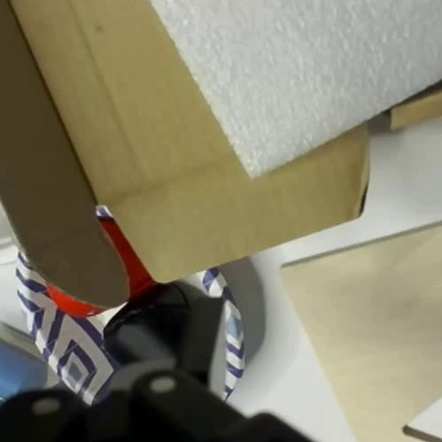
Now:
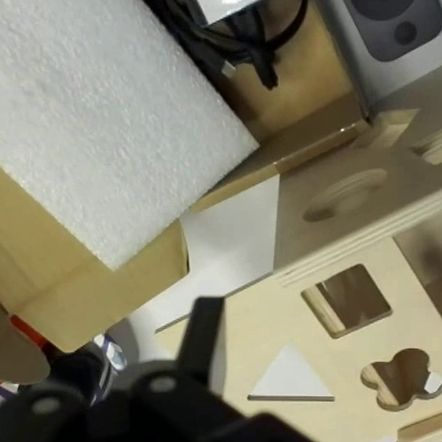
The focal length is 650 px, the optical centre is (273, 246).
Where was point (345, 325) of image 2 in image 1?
out of view
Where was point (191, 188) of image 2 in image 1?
[402, 76]
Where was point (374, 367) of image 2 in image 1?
out of view
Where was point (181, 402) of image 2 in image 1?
on the gripper
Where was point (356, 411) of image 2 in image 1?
out of view
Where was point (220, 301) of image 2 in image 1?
moved
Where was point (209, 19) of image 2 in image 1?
out of view
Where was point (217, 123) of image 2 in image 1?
out of view
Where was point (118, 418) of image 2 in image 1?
on the gripper
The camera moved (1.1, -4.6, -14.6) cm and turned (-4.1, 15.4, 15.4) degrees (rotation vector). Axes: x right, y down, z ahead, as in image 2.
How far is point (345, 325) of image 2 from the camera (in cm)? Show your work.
Match in image 1: out of view, so can't triangulate
Depth by eye ≈ 33.7 cm
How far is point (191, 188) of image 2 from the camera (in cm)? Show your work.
Match in image 1: (402, 76)
Lens distortion: small
Without the rotation = (402, 76) rotated by (4.1, -15.4, -15.4) degrees = (172, 22)
Shift in y = 22 - 188 = -166 px
Pixels from centre = 22 - 246 = -224 px
Depth = (focal length * move down - pixels from centre * move ahead) / shift = (650 * (-4.6) - (-224) * (-14.6)) / (-166) = (-2990 - 3270.4) / (-166) = -6260.4 / (-166) = 37.7 cm
